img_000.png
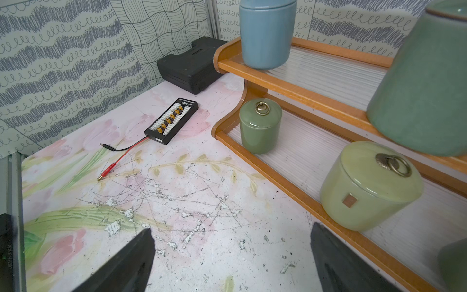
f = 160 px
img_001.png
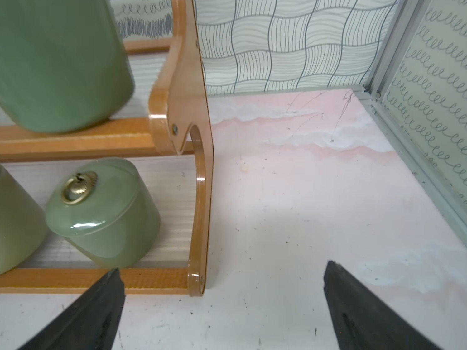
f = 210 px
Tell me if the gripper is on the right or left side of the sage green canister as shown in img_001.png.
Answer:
Right
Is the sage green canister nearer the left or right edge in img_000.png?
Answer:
Right
